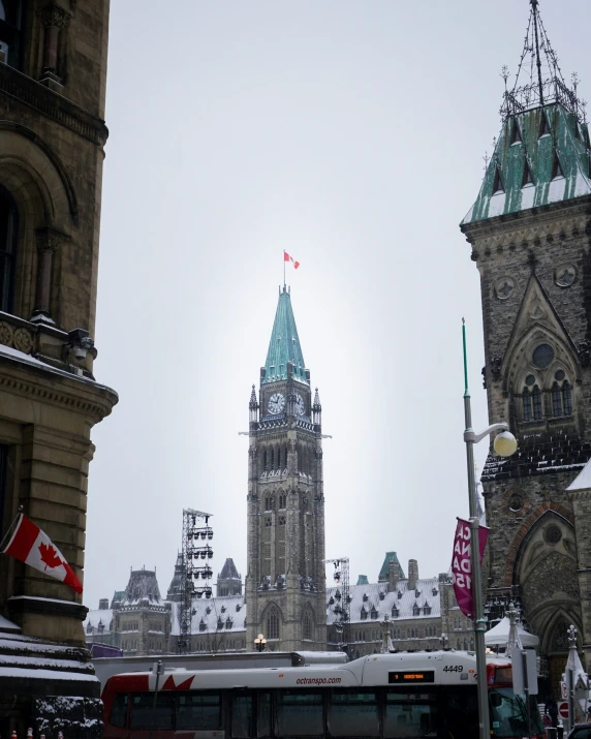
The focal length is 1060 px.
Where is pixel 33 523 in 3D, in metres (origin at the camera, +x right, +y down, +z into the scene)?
(-4.07, 2.39, 16.44)

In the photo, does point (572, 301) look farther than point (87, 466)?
Yes

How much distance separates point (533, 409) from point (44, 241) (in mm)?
34583

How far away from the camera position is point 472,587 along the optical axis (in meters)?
18.5

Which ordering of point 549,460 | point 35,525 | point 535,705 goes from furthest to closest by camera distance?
point 549,460 > point 535,705 > point 35,525

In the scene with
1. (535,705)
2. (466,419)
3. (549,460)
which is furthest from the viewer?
(549,460)

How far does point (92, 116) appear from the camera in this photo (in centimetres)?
1977

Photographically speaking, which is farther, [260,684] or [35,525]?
[260,684]

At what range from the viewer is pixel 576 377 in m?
47.8

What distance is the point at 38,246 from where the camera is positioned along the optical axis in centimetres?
1834

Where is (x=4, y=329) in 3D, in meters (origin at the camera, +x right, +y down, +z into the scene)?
(-4.66, -0.65, 16.97)

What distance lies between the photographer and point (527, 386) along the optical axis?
49.4 m

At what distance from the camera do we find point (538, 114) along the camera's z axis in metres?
53.6

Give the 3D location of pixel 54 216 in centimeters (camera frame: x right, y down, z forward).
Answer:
(-424, -269, 1861)

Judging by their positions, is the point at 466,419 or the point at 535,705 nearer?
the point at 466,419

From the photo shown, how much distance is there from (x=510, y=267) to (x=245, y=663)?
96.1ft

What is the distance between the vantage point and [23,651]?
15.8m

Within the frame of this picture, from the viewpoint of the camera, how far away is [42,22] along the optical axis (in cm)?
1919

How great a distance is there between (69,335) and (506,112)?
1618 inches

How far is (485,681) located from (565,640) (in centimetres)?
3013

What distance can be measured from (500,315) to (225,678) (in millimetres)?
29460

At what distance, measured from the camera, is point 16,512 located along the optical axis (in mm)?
16609

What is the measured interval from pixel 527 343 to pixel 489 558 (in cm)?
1009
